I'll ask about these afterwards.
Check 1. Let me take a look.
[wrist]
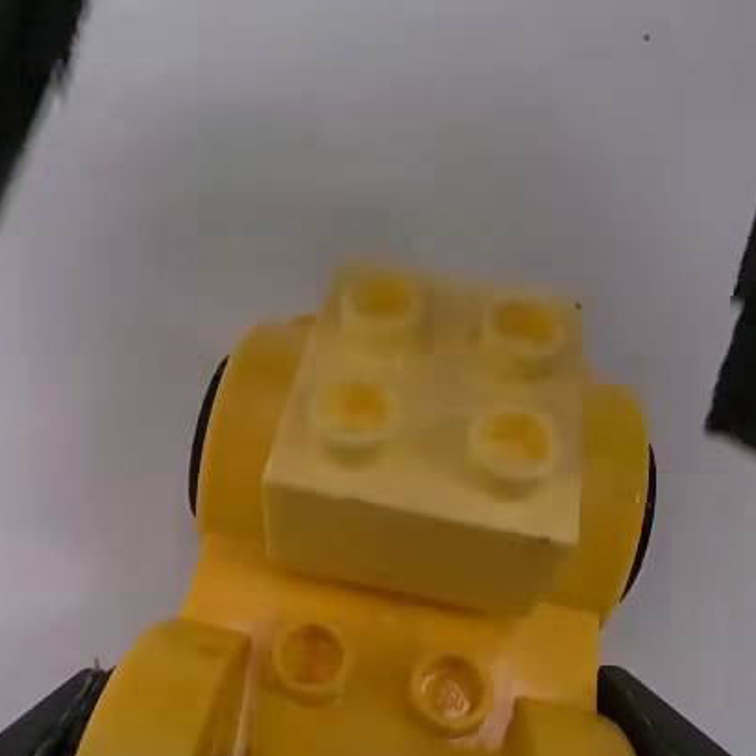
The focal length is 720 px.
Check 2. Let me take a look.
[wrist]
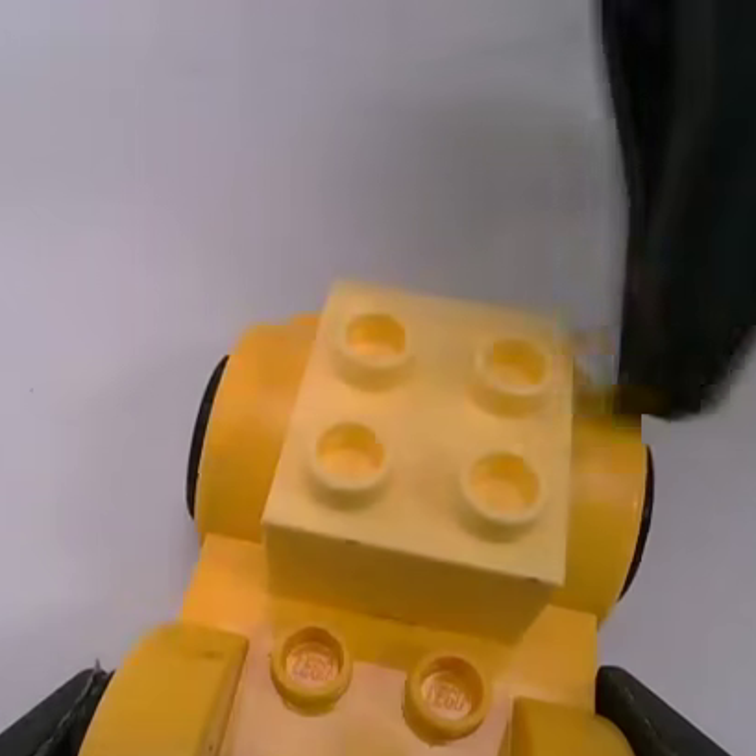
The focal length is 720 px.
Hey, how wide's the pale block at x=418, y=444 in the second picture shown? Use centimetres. About 2.9 cm.
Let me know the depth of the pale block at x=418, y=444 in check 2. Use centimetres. About 7.6 cm.
